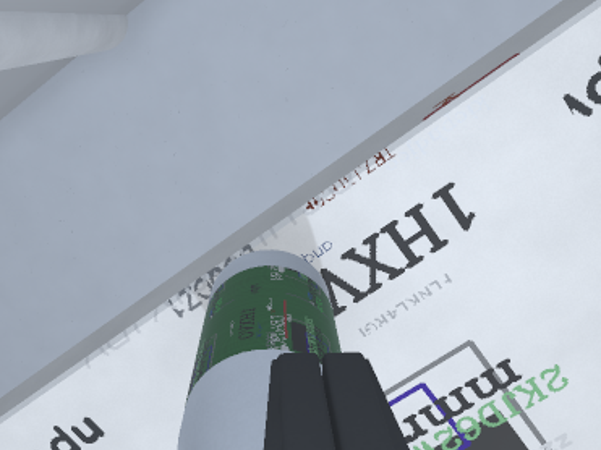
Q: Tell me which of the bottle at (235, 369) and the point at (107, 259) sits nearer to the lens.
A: The bottle at (235, 369).
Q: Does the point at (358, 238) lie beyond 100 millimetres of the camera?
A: Yes.
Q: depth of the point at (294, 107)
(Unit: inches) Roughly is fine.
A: 37 inches.
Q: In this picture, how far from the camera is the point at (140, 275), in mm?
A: 1023 millimetres.
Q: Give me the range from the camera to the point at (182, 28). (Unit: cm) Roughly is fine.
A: 88 centimetres.
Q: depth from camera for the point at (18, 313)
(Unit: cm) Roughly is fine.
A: 104 centimetres.
